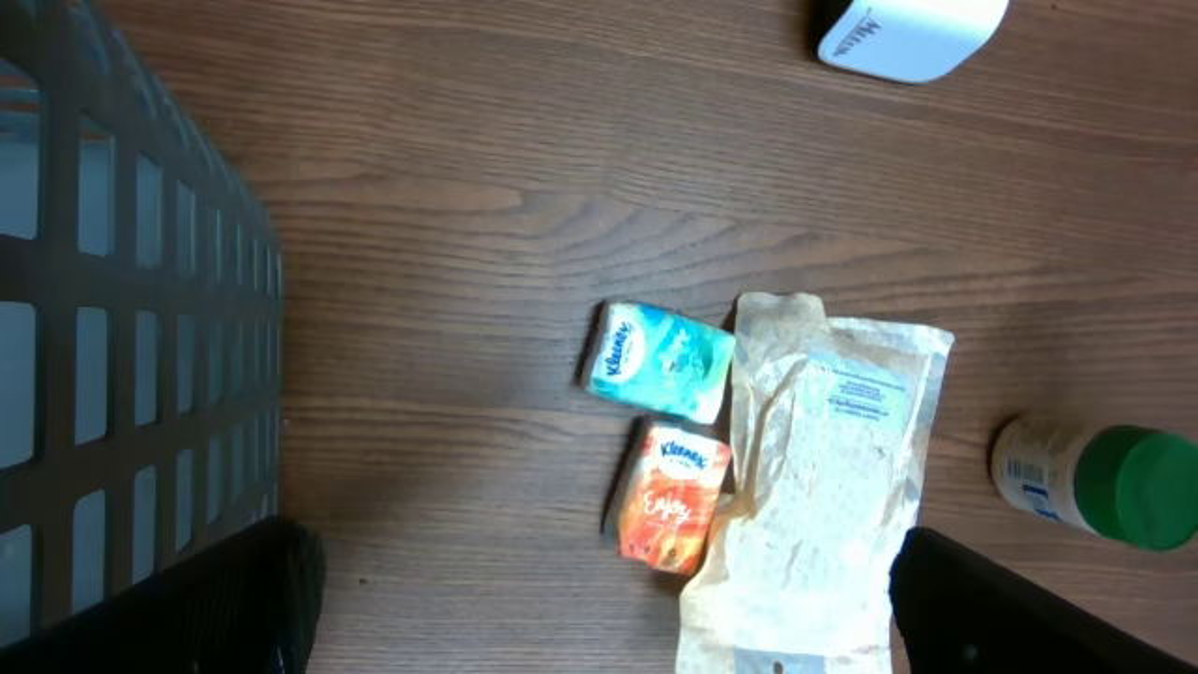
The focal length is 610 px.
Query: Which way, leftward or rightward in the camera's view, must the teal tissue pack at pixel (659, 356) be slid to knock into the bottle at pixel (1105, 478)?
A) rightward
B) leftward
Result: A)
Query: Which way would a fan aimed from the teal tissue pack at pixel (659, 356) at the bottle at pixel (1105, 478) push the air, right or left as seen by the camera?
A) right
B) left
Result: A)
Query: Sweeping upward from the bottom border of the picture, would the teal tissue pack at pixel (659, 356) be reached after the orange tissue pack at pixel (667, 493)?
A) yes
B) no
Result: A)
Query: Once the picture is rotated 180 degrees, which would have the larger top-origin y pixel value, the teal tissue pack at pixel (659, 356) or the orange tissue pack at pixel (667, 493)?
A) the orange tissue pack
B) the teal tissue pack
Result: B)
